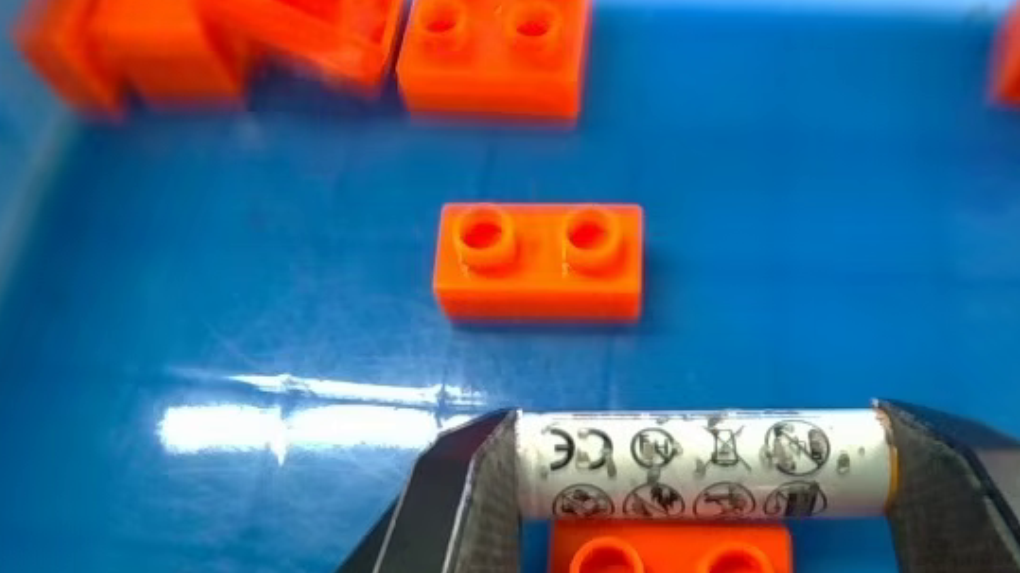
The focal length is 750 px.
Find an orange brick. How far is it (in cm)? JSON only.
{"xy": [513, 261], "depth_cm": 12.4}
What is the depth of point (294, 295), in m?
0.134
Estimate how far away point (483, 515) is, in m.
0.080
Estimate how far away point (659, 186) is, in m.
0.140
